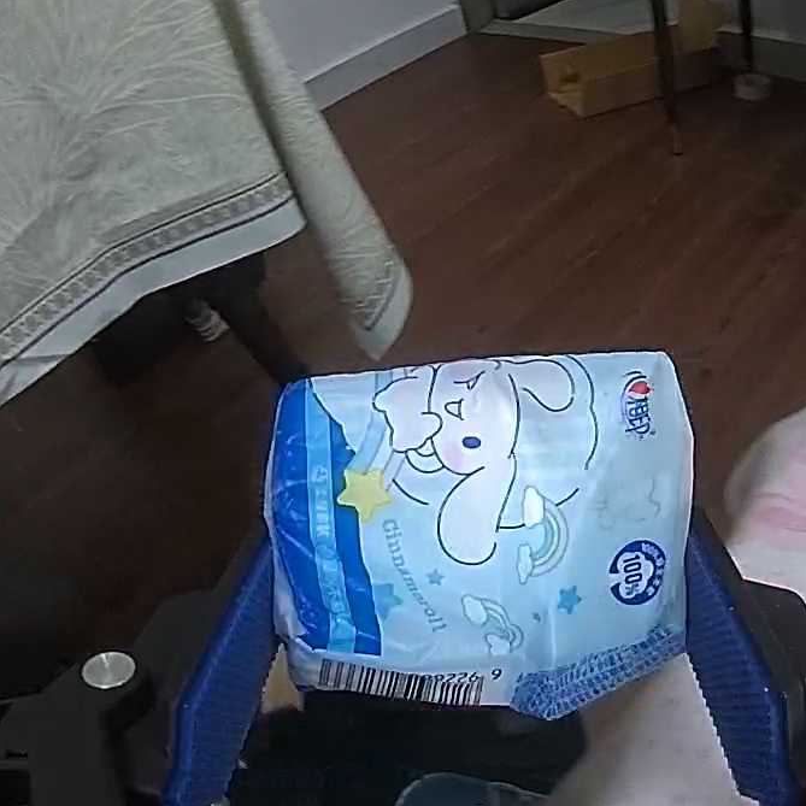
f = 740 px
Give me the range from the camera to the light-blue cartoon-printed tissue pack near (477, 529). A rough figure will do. ~11 cm.
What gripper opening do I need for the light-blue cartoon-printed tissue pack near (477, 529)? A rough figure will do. ~6 cm.
